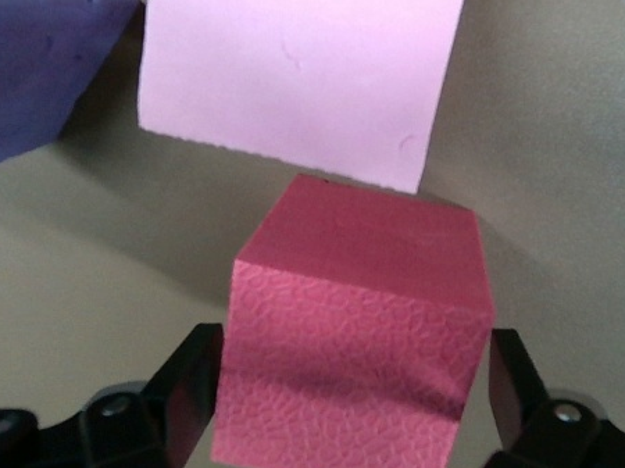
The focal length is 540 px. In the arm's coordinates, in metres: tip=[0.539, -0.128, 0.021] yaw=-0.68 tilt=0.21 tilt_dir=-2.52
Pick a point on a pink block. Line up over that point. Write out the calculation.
Pink block: pixel (311, 2)
Going straight down, the gripper lands at: (356, 362)
Offset right in the image ≈ -0.001 m
Offset up in the image ≈ 0.106 m
Image right, in the arm's axes = (cos(yaw), sin(yaw)) = (cos(-0.68), sin(-0.68)) = (0.778, -0.629)
Image up, in the arm's axes = (-sin(yaw), cos(yaw)) = (0.629, 0.778)
Move = offset right * image right + offset up * image up = -0.001 * (0.778, -0.629) + 0.106 * (0.629, 0.778) = (0.066, 0.083) m
Goal = tip + move = (0.539, -0.128) + (0.066, 0.083) = (0.605, -0.045) m
Distance to move = sqrt(0.066^2 + 0.083^2) = 0.106 m
Lined up already (within 0.02 m)? 0.106 >= 0.02, so no
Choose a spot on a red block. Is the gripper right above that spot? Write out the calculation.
Red block: pixel (359, 356)
Going straight down, the gripper lands at: (356, 362)
Offset right in the image ≈ 0.005 m
Offset up in the image ≈ 0.027 m
Image right, in the arm's axes = (cos(yaw), sin(yaw)) = (cos(-0.68), sin(-0.68)) = (0.778, -0.629)
Image up, in the arm's axes = (-sin(yaw), cos(yaw)) = (0.629, 0.778)
Move = offset right * image right + offset up * image up = 0.005 * (0.778, -0.629) + 0.027 * (0.629, 0.778) = (0.021, 0.018) m
Goal = tip + move = (0.539, -0.128) + (0.021, 0.018) = (0.560, -0.110) m
Distance to move = sqrt(0.021^2 + 0.018^2) = 0.028 m
Lined up (within 0.02 m)? 0.028 >= 0.02, so no
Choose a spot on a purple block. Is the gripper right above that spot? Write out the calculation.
Purple block: pixel (11, 56)
Going straight down, the gripper lands at: (356, 362)
Offset right in the image ≈ -0.075 m
Offset up in the image ≈ 0.095 m
Image right, in the arm's axes = (cos(yaw), sin(yaw)) = (cos(-0.68), sin(-0.68)) = (0.778, -0.629)
Image up, in the arm's axes = (-sin(yaw), cos(yaw)) = (0.629, 0.778)
Move = offset right * image right + offset up * image up = -0.075 * (0.778, -0.629) + 0.095 * (0.629, 0.778) = (0.001, 0.121) m
Goal = tip + move = (0.539, -0.128) + (0.001, 0.121) = (0.540, -0.007) m
Distance to move = sqrt(0.001^2 + 0.121^2) = 0.121 m
Lined up (within 0.02 m)? 0.121 >= 0.02, so no
